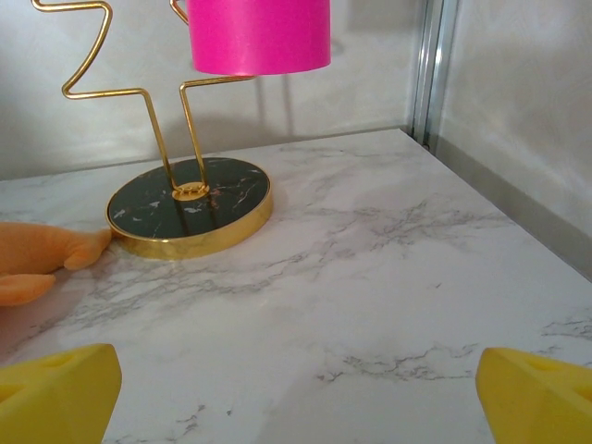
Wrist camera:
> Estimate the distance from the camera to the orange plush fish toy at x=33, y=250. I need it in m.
0.269 m or so.
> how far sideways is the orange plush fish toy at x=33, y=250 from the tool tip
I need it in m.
Best guess: 0.198 m left.
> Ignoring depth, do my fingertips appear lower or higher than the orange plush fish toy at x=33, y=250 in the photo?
The fingertips are lower in the photo.
